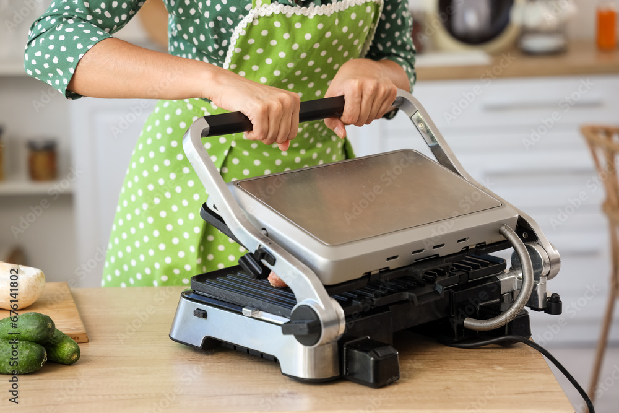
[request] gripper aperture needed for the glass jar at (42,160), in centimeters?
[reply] Maybe 7.8 cm.
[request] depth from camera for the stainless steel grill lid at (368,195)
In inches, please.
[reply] Maybe 43.3 in.
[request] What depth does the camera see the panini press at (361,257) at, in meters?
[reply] I'd estimate 1.011 m.
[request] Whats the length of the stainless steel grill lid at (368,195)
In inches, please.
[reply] Around 10.8 in, longest side.
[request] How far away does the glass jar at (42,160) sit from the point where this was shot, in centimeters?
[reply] I'd say 295.5 cm.
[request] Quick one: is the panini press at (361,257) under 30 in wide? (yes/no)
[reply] Yes
